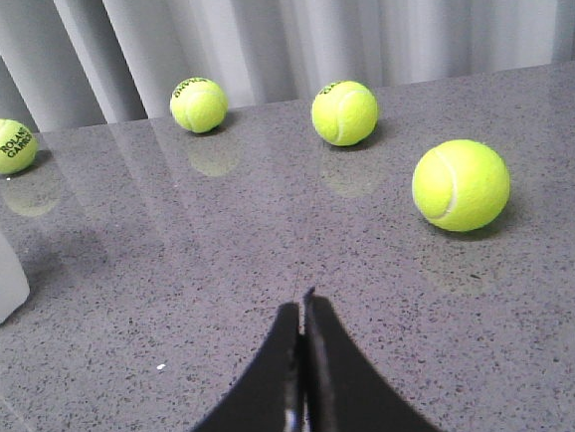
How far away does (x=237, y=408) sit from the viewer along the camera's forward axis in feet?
0.24

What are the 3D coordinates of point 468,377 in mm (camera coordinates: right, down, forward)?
(98, 87, 267)

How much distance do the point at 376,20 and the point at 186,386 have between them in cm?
50.1

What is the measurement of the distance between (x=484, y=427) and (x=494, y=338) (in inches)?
2.22

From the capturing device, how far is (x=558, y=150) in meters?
0.43

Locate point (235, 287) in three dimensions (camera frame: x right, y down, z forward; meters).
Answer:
(-0.039, 0.053, 0.366)

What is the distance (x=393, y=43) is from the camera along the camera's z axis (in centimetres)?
62.5

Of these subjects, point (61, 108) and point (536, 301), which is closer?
point (536, 301)

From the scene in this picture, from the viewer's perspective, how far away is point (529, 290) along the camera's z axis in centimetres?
30.7

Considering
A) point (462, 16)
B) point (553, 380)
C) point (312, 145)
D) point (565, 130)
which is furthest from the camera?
point (462, 16)

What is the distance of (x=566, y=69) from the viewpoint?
0.56 metres

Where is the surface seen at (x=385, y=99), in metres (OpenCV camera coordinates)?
(0.120, -0.143, 0.595)

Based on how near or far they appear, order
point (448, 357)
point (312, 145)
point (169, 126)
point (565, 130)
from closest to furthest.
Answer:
point (448, 357) → point (565, 130) → point (312, 145) → point (169, 126)

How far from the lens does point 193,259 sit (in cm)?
40.6

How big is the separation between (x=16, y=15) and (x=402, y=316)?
25.37 inches

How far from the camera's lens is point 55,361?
343 mm

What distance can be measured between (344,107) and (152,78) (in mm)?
331

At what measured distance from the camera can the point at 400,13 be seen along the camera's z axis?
0.60 meters

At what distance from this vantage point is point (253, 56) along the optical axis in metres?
0.65

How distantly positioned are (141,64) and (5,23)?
0.18 metres

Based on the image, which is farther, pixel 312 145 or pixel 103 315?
pixel 312 145

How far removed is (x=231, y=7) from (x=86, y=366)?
45.1 centimetres

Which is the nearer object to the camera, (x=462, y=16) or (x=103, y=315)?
(x=103, y=315)
